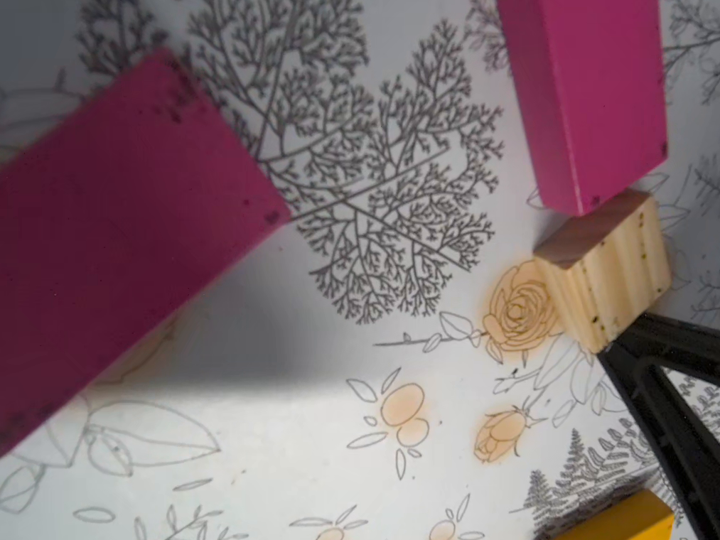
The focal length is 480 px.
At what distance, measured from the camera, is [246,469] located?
0.11 meters

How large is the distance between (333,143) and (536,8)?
45 millimetres

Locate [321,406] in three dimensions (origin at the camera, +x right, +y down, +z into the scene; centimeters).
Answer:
(-0.9, 3.1, 11.5)

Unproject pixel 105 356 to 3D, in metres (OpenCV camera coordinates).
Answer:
(-0.040, 0.013, 0.080)

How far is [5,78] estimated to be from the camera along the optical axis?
80 mm

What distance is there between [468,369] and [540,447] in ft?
0.16

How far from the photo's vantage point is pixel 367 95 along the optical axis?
0.322 ft

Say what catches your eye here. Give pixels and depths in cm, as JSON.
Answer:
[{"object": "magenta block", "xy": [573, 46], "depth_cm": 9.4}, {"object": "plain wood cube", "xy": [601, 268], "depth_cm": 11.5}]

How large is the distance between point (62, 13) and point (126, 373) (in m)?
0.06

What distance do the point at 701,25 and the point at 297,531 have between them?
163mm

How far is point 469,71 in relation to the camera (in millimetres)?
104

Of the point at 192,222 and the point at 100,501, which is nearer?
the point at 192,222

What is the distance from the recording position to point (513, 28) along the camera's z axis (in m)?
0.10

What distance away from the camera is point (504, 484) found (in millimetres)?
149

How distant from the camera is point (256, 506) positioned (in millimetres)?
117

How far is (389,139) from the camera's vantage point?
0.336ft

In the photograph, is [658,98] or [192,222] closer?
[192,222]
